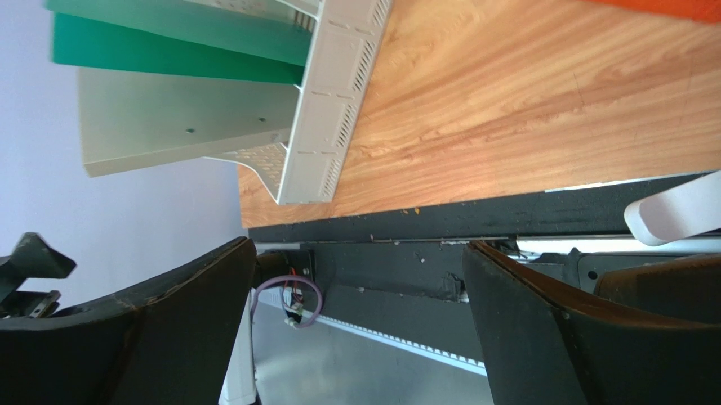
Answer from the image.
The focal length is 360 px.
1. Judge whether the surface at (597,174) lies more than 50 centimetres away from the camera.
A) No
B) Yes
A
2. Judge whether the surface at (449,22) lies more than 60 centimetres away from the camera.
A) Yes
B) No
B
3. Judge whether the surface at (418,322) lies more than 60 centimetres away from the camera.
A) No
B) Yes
A
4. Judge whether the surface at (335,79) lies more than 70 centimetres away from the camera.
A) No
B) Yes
A
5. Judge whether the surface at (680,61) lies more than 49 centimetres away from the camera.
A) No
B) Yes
A
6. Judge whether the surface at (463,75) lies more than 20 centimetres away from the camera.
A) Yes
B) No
A
